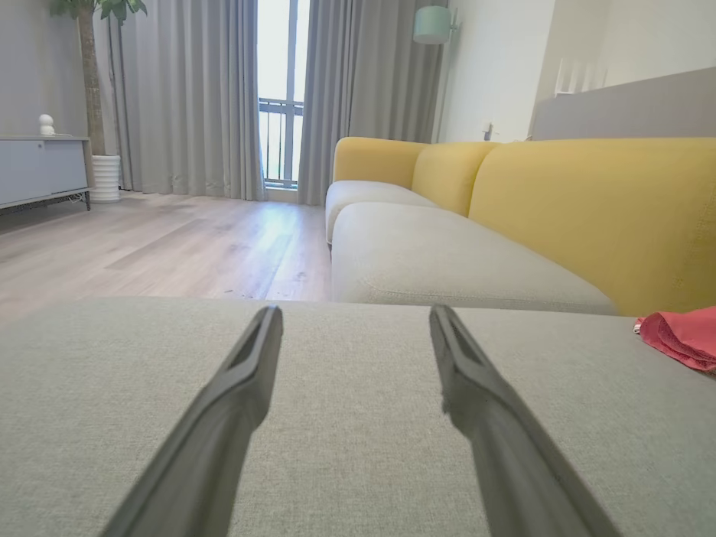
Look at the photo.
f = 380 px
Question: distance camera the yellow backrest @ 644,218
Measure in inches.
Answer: 30 inches.

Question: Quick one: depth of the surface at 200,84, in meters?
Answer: 3.40 meters.

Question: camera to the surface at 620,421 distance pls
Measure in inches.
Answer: 11 inches.

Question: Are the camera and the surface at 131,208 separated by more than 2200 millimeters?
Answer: Yes.

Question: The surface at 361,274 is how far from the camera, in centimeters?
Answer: 76 centimeters.

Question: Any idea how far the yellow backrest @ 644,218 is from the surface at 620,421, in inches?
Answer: 25 inches.

